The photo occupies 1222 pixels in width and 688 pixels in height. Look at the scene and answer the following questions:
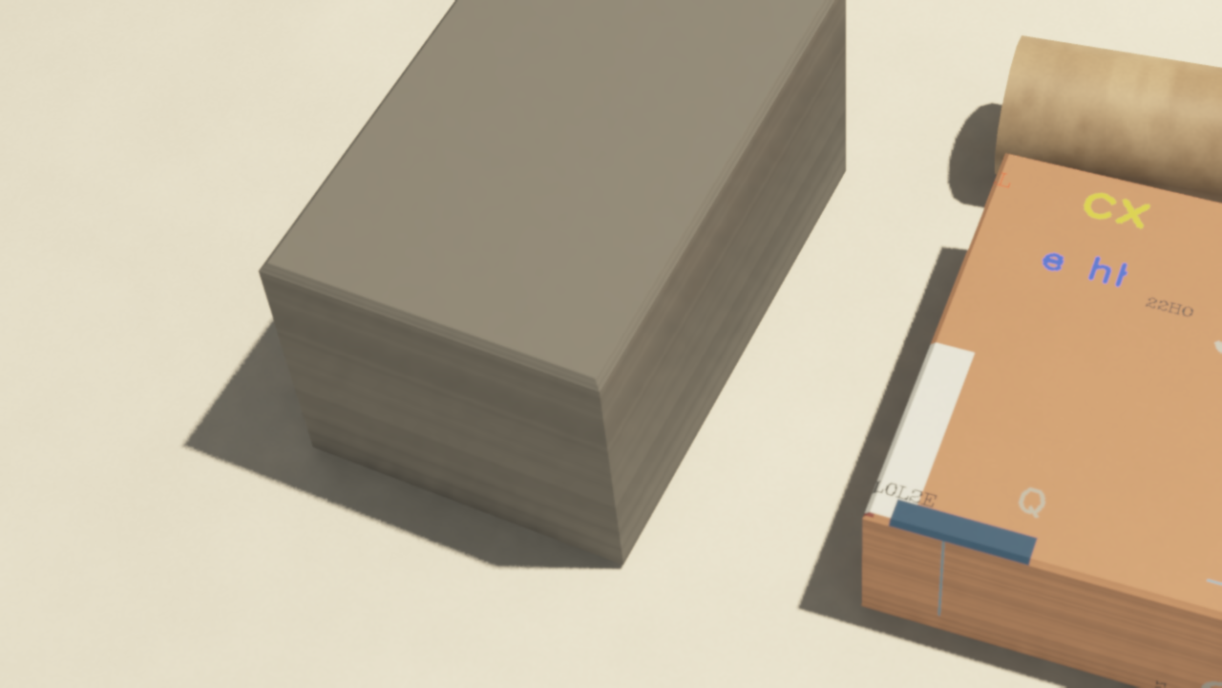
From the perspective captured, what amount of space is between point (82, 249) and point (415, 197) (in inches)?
3.63

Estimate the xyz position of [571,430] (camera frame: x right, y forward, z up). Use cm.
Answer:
(-0.6, 35.2, -1.3)

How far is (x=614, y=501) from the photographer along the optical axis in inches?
14.28

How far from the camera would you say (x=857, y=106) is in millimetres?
435

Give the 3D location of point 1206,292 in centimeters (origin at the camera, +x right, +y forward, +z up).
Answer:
(9.3, 36.9, 0.8)

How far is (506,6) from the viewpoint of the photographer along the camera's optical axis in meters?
0.388

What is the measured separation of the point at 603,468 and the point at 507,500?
0.091ft

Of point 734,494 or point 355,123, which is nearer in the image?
point 734,494

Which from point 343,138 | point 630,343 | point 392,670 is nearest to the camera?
point 630,343

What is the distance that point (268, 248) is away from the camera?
425 mm

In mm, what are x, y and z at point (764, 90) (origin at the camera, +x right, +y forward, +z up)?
(24, 372, 40)

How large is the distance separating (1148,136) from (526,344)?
0.394 ft

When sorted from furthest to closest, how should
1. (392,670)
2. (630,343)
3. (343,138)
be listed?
(343,138) > (392,670) > (630,343)

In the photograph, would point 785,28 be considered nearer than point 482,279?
No

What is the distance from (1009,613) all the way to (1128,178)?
0.288 ft

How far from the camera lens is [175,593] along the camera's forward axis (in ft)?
1.253

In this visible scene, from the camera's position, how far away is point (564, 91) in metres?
0.375

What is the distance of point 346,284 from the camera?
0.355 meters

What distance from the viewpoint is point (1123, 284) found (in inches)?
14.63

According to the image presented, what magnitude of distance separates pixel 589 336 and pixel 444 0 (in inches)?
5.37

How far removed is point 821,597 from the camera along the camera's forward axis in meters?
0.372

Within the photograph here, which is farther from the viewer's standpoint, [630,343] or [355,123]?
[355,123]

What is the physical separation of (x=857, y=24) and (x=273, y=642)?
0.164 meters
